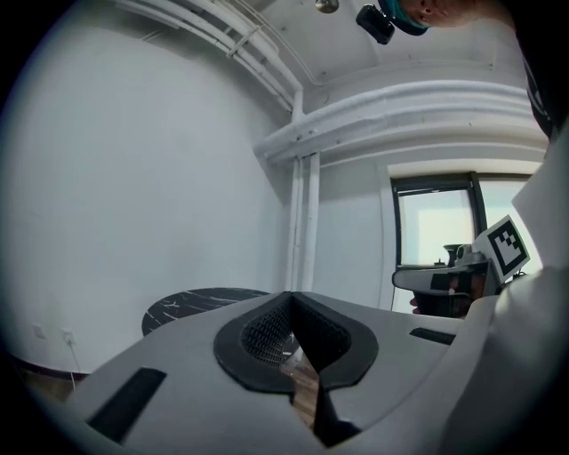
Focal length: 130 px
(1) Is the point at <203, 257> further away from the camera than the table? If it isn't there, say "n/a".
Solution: yes
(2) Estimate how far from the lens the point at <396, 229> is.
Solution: around 0.845 m
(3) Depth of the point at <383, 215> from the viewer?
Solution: around 0.891 m
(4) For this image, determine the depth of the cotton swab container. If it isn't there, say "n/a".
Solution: n/a
